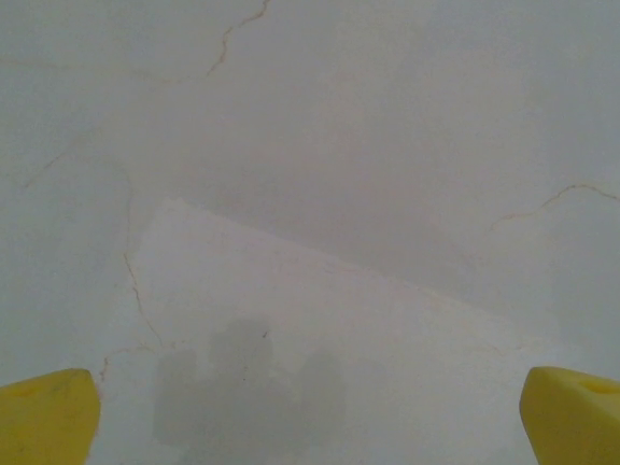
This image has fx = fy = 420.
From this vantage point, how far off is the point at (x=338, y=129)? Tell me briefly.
Estimated at 24cm.

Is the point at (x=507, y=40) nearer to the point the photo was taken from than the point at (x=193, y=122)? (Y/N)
N

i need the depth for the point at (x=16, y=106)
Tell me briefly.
Estimated at 21cm.

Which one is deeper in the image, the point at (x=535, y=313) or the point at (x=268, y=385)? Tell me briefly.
the point at (x=535, y=313)

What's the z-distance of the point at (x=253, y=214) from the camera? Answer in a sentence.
It's 22cm away.

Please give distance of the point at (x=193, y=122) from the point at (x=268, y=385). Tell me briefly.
Looks like 14cm.

